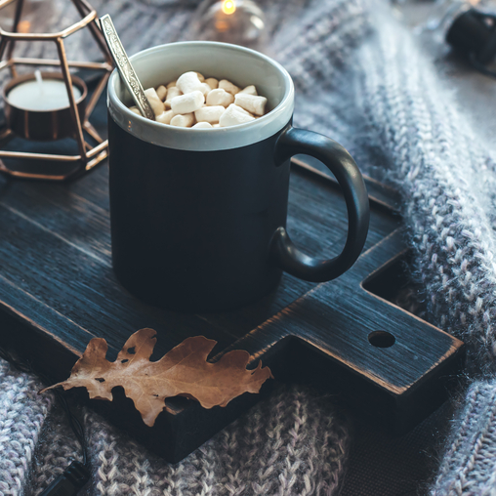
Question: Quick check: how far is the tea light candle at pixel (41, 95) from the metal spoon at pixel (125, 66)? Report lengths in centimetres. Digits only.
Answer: 11.8

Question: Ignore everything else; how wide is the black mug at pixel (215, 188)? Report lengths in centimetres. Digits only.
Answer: 11.3

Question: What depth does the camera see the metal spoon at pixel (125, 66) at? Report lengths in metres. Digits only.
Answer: 0.503

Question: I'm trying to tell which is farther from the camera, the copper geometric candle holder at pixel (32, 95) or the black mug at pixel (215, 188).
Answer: copper geometric candle holder

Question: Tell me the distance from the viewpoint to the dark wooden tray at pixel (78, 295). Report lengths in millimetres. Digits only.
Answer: 533

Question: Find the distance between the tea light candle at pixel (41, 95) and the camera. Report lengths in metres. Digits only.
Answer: 0.614

